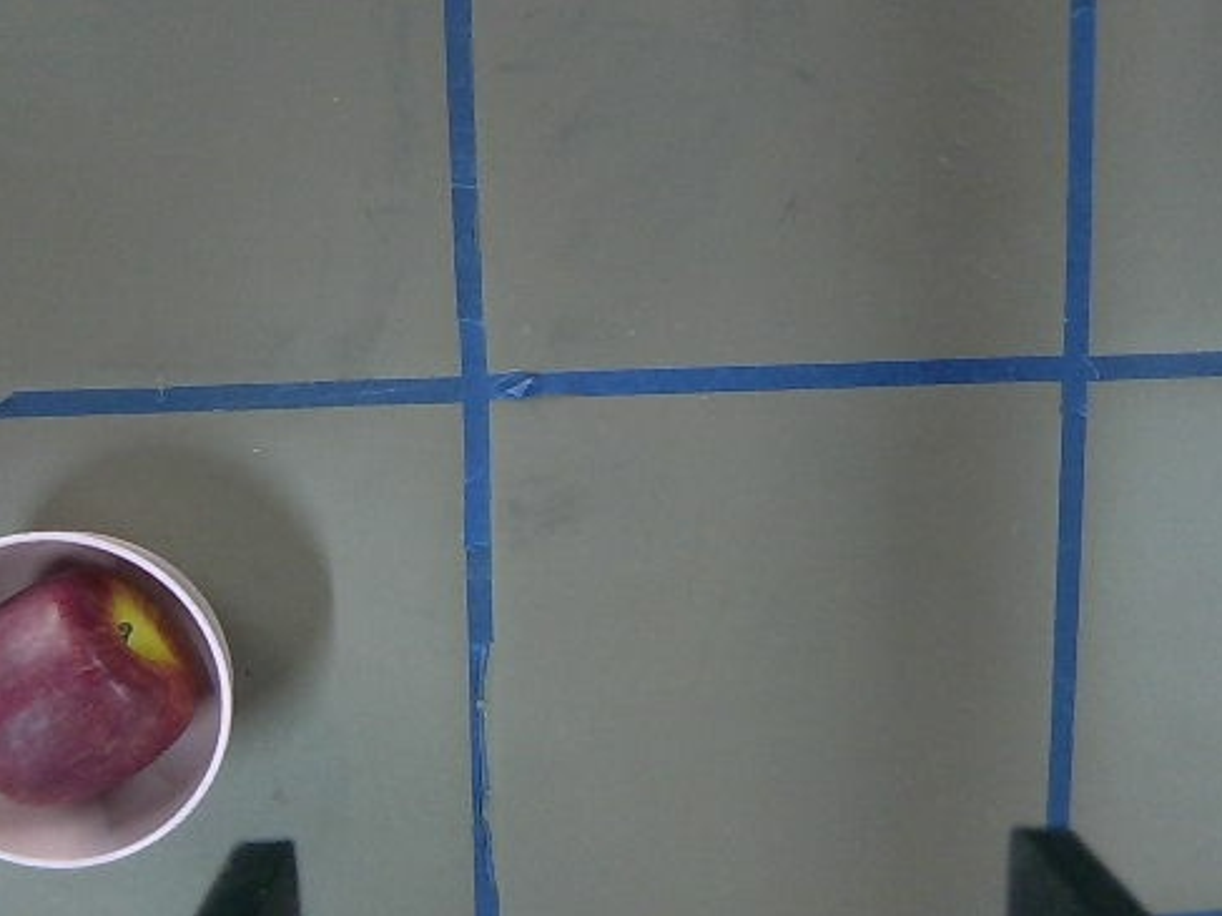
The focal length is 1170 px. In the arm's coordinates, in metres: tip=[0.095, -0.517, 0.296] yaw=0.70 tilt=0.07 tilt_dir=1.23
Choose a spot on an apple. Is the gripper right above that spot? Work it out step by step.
Apple: at (71, 683)
Going straight down, the gripper lands at: (550, 542)
Offset right in the image ≈ -0.160 m
Offset up in the image ≈ -0.030 m
Image right, in the arm's axes = (cos(yaw), sin(yaw)) = (cos(0.70), sin(0.70)) = (0.765, 0.644)
Image up, in the arm's axes = (-sin(yaw), cos(yaw)) = (-0.644, 0.765)
Move = offset right × image right + offset up × image up = -0.160 × (0.765, 0.644) + (-0.030) × (-0.644, 0.765) = (-0.103, -0.126) m
New position = tip + move = (0.095, -0.517) + (-0.103, -0.126) = (-0.008, -0.643) m
Distance to move = √((-0.103)² + (-0.126)²) = 0.163 m
Lined up (within 0.02 m)? 0.163 ≥ 0.02, so no
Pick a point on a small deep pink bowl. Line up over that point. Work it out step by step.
Small deep pink bowl: at (106, 829)
Going straight down, the gripper lands at: (550, 542)
Offset right in the image ≈ -0.162 m
Offset up in the image ≈ -0.092 m
Image right, in the arm's axes = (cos(yaw), sin(yaw)) = (cos(0.70), sin(0.70)) = (0.765, 0.644)
Image up, in the arm's axes = (-sin(yaw), cos(yaw)) = (-0.644, 0.765)
Move = offset right × image right + offset up × image up = -0.162 × (0.765, 0.644) + (-0.092) × (-0.644, 0.765) = (-0.065, -0.175) m
New position = tip + move = (0.095, -0.517) + (-0.065, -0.175) = (0.030, -0.692) m
Distance to move = √((-0.065)² + (-0.175)²) = 0.187 m
Lined up already (within 0.02 m)? 0.187 ≥ 0.02, so no
